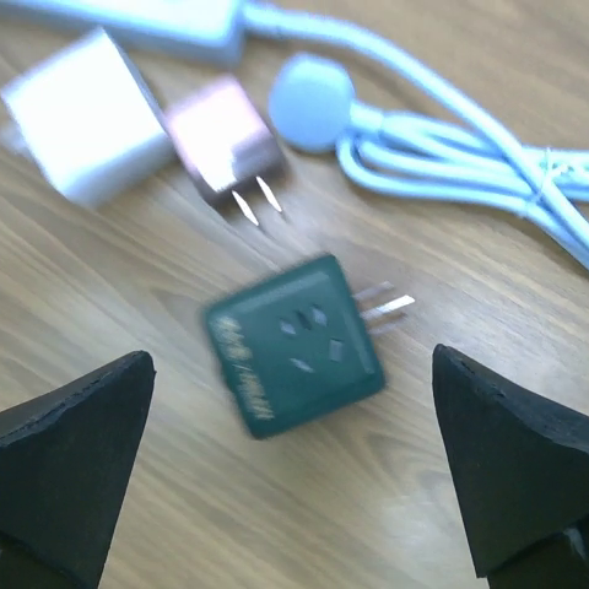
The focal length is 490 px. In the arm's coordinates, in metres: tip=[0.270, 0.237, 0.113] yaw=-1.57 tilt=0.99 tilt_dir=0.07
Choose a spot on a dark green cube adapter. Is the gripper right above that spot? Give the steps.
Dark green cube adapter: at (290, 340)
Where the gripper would land: (302, 359)
Error right in the image ≈ -0.004 m
Error up in the image ≈ 0.007 m
Image right, in the arm's axes = (cos(yaw), sin(yaw)) = (cos(-1.57), sin(-1.57)) = (0.001, -1.000)
Image up, in the arm's axes = (-sin(yaw), cos(yaw)) = (1.000, 0.001)
Move = error right * image right + error up * image up = -0.004 * (0.001, -1.000) + 0.007 * (1.000, 0.001) = (0.007, 0.004) m
Target = tip + move = (0.270, 0.237) + (0.007, 0.004) = (0.277, 0.241) m
Length of the move = sqrt(0.007^2 + 0.004^2) = 0.008 m
Lined up (within 0.02 m)? 0.008 < 0.02, so yes
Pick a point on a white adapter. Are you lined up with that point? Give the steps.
White adapter: at (82, 109)
Where the gripper would land: (302, 359)
Error right in the image ≈ -0.100 m
Error up in the image ≈ 0.112 m
Image right, in the arm's axes = (cos(yaw), sin(yaw)) = (cos(-1.57), sin(-1.57)) = (0.001, -1.000)
Image up, in the arm's axes = (-sin(yaw), cos(yaw)) = (1.000, 0.001)
Move = error right * image right + error up * image up = -0.100 * (0.001, -1.000) + 0.112 * (1.000, 0.001) = (0.112, 0.100) m
Target = tip + move = (0.270, 0.237) + (0.112, 0.100) = (0.382, 0.337) m
Length of the move = sqrt(0.112^2 + 0.100^2) = 0.150 m
Lined up (within 0.02 m)? 0.150 >= 0.02, so no
